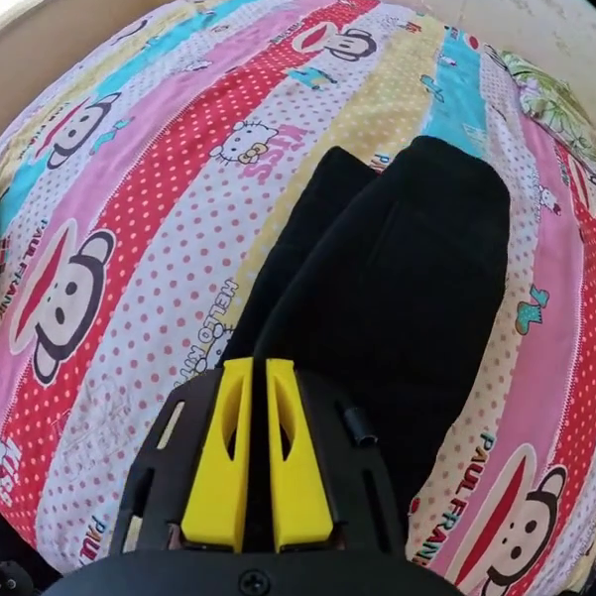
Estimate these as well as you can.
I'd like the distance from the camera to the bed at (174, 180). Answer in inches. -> 12.9 in
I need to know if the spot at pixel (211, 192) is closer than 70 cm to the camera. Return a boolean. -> true
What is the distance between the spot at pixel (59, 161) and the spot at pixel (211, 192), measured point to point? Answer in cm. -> 34.7 cm
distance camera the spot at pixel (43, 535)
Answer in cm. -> 15.5 cm
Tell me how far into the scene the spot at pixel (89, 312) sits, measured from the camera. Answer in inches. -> 10.5 in
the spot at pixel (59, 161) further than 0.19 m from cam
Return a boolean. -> true
